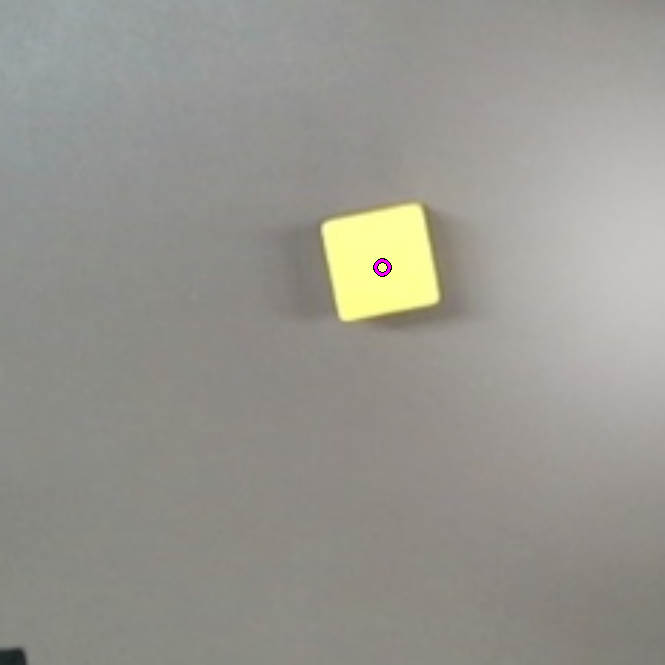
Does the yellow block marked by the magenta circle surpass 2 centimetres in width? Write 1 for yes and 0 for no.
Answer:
1
